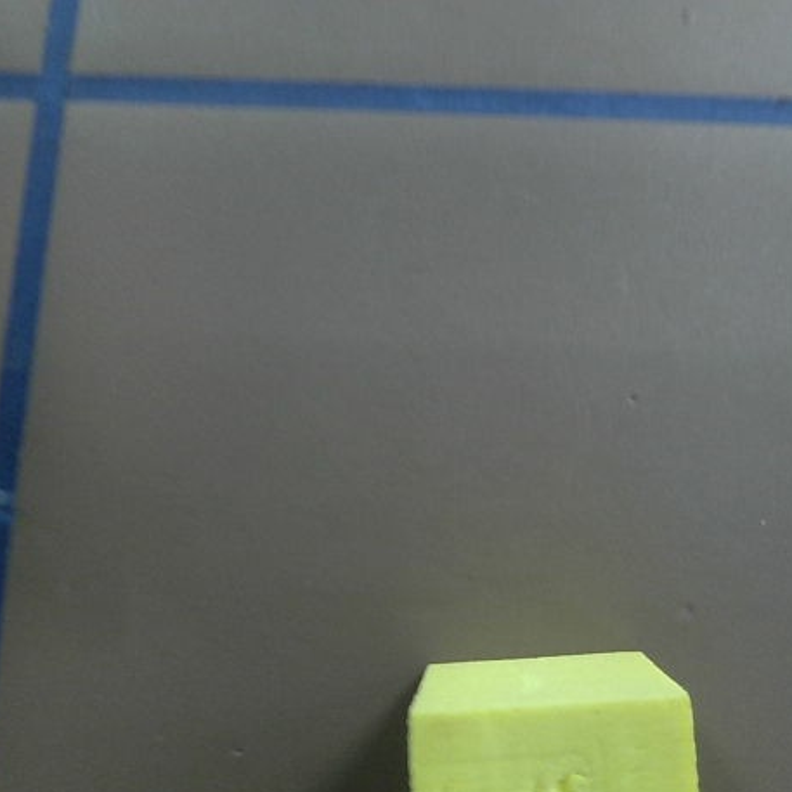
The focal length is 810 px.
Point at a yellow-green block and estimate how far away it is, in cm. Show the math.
Pixel: (548, 742)
Endpoints: (409, 740), (692, 740)
Span in pixels = 692 − 409 = 283 px
True span ≈ 6.1 cm
Distance = focal length × true span / span in pixels = 810 × 6.1 / 283 = 17.5 cm
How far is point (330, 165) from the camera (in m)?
0.255
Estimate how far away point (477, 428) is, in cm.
24.4
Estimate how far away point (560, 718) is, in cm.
17.4
